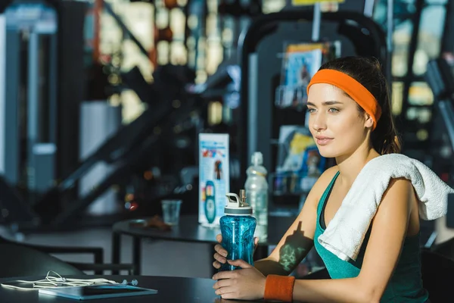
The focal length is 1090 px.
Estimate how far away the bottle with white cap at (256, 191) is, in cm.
376.9
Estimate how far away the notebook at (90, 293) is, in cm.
218.0
